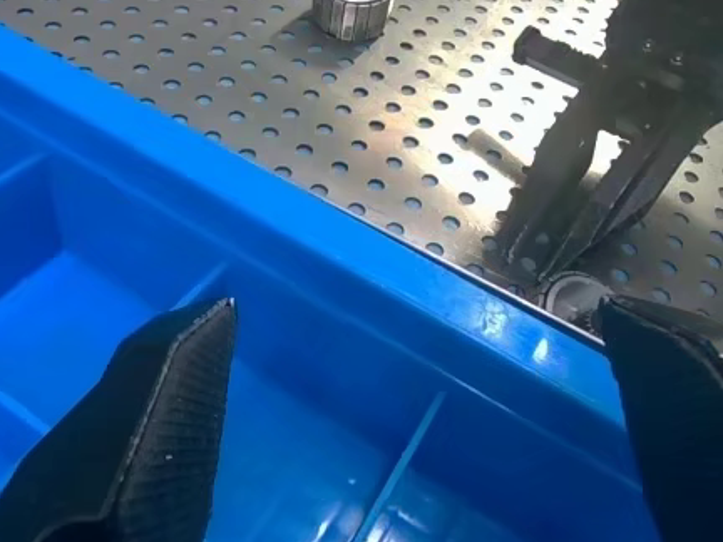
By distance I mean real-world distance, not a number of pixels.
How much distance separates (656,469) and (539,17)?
31.0 cm

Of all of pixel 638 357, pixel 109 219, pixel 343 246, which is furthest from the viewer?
pixel 109 219

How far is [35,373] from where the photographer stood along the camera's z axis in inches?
6.10

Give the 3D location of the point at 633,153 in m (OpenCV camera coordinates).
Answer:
(0.086, -0.037, 0.207)

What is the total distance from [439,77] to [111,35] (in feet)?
0.460

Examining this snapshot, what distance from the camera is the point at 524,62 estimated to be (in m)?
0.238

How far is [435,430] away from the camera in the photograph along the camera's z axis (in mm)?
143

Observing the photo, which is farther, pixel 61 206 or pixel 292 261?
pixel 61 206

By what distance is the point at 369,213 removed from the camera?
22.8 centimetres

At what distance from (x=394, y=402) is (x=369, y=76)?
6.94 inches

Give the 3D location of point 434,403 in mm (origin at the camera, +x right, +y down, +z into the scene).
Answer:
(15, 27, 132)

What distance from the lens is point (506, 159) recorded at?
0.851 ft

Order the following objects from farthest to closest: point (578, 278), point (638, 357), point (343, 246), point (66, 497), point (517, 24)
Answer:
point (517, 24) > point (578, 278) > point (343, 246) > point (638, 357) > point (66, 497)

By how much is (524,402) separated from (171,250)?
0.085 meters

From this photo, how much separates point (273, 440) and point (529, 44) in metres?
0.166

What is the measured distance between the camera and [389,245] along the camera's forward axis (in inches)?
5.24

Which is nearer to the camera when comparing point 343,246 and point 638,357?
point 638,357

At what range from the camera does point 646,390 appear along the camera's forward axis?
0.284ft

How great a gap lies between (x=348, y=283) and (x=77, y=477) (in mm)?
75

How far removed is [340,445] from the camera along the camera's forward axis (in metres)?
0.158

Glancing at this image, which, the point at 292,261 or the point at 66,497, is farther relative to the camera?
the point at 292,261

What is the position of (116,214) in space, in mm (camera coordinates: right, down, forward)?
(-59, -13, 154)

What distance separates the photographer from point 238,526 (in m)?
0.144
